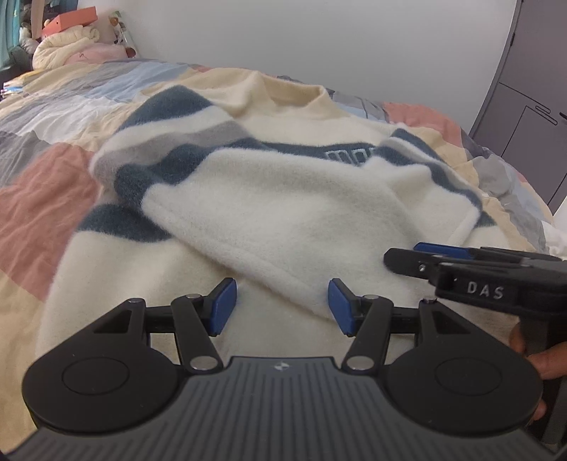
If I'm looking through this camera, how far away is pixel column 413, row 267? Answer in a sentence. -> The depth is 16.4 cm.
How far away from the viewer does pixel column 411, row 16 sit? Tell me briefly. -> Somewhere near 104.1 cm.
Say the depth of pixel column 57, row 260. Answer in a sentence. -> The camera is 14.7 cm from pixel column 57, row 260.
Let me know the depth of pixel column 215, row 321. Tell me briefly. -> Roughly 10.2 cm.
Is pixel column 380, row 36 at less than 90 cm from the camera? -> no
